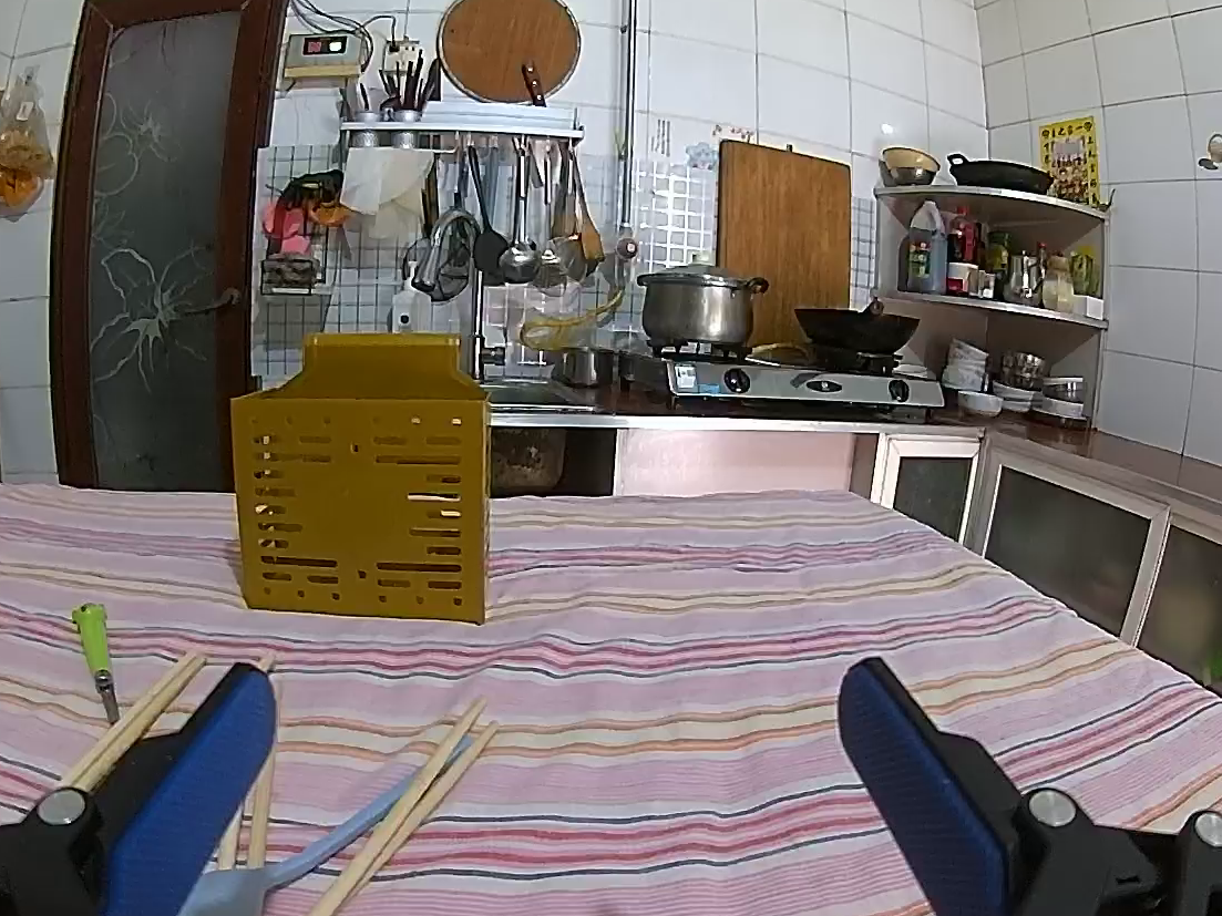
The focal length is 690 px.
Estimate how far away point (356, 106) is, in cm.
146.9
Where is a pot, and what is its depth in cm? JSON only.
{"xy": [689, 304], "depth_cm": 138.4}
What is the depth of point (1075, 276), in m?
1.484
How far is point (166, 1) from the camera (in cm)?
134.0
